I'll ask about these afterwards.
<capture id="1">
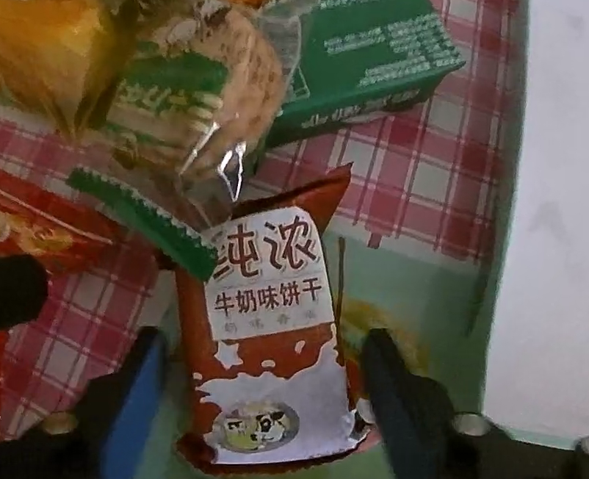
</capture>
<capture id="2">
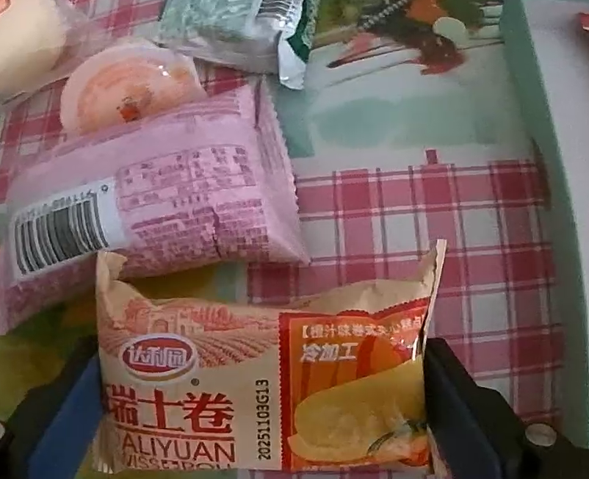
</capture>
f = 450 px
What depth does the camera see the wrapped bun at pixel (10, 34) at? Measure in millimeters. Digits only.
144
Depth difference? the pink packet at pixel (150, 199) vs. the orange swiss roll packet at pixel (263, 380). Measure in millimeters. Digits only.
20
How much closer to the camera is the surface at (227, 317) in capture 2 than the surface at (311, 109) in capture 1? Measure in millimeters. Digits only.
29
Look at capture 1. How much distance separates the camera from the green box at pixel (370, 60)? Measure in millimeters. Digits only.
127
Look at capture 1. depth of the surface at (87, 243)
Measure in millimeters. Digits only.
126
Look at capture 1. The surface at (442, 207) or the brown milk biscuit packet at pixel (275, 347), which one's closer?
brown milk biscuit packet at pixel (275, 347)
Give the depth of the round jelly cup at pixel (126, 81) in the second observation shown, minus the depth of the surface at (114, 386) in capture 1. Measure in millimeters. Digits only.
43
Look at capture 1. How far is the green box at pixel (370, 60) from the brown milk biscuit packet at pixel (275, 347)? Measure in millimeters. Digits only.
86
